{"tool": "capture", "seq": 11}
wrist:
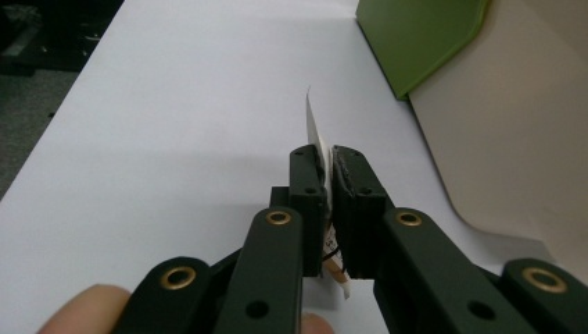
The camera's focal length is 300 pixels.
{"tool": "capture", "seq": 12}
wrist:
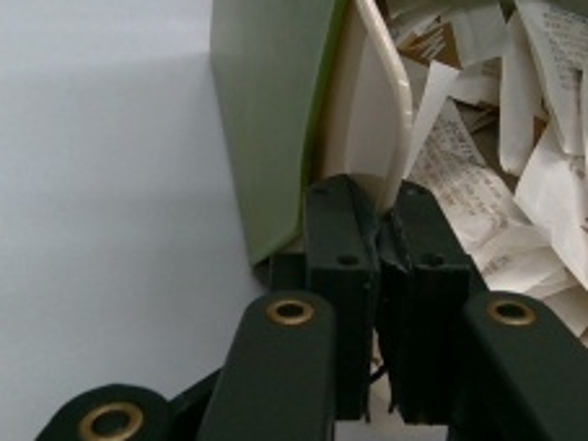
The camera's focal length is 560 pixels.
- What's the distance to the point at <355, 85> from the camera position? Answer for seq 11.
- Maybe 21cm.
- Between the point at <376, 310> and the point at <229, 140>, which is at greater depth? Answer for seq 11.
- The point at <229, 140> is more distant.
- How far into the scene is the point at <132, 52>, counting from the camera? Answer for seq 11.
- It's 19cm away.
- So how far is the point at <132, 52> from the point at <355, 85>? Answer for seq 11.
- About 15cm.
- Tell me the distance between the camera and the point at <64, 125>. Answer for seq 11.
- Close to 15cm.
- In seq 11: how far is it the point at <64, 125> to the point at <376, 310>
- About 17cm.
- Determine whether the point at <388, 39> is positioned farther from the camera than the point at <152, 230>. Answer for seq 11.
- yes
